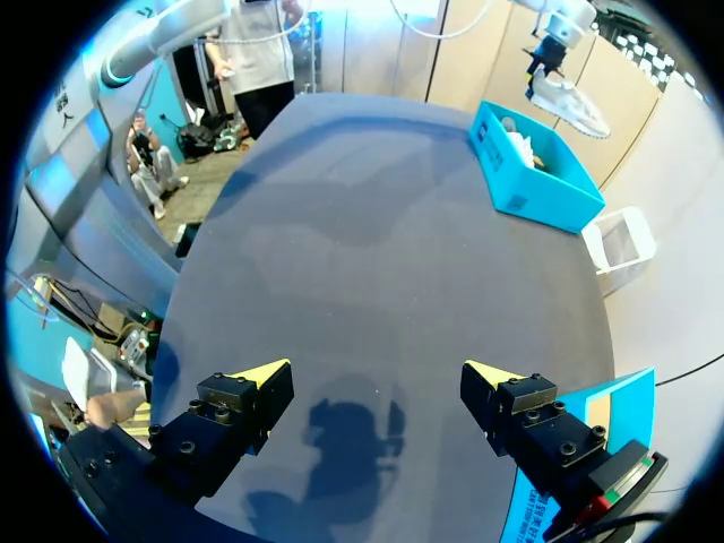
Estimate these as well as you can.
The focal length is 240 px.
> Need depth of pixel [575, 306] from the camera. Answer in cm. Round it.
~39 cm
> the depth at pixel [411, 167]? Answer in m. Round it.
~0.52 m
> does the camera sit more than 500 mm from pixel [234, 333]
No
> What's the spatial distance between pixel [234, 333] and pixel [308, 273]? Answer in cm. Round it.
~16 cm
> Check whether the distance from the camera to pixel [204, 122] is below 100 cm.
No
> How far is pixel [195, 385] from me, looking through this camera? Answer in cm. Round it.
~27 cm
